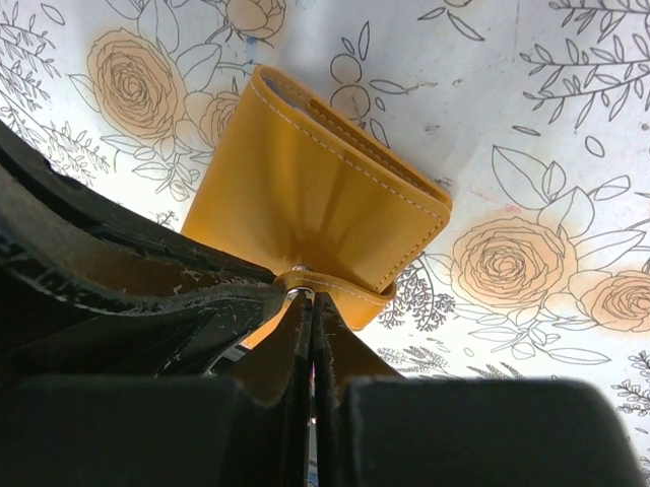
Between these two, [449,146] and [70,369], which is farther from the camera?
[449,146]

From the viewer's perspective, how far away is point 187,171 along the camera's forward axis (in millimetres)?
172

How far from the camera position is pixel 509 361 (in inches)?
7.04

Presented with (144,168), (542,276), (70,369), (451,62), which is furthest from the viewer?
(144,168)

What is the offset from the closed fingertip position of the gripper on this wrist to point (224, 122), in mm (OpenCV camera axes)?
(-32, -63, 6)

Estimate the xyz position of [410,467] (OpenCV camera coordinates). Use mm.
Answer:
(6, 15, 30)

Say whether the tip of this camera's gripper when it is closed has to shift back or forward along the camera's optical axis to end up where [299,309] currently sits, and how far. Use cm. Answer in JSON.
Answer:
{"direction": "back", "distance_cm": 2.3}

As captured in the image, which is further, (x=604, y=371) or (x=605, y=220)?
(x=604, y=371)

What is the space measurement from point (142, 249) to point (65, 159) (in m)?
0.126

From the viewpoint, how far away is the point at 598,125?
12.1 centimetres

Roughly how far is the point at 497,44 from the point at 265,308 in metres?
0.101

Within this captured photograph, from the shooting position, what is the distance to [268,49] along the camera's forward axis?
0.136 metres

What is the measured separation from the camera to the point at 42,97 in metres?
0.173

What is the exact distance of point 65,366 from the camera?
3.15 inches

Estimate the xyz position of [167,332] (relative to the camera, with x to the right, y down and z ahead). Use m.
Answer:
(-0.037, 0.021, 0.101)

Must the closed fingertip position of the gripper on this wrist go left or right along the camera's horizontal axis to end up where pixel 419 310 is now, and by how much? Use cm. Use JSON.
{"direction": "right", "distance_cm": 4.2}

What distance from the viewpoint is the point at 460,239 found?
0.154 m

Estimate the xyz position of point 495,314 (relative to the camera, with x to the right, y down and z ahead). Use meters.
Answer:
(0.064, 0.027, 0.167)

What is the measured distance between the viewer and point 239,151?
136 millimetres

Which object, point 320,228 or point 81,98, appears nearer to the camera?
point 320,228

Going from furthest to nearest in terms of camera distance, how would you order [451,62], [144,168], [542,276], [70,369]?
[144,168]
[542,276]
[451,62]
[70,369]

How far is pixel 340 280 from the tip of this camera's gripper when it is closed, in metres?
0.012

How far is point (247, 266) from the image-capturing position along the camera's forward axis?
0.135 metres

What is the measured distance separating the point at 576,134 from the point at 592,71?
0.017 metres

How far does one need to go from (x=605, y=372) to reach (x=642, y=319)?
0.029 metres

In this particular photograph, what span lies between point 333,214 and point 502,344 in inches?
3.61

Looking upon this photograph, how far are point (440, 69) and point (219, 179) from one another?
7.5 centimetres
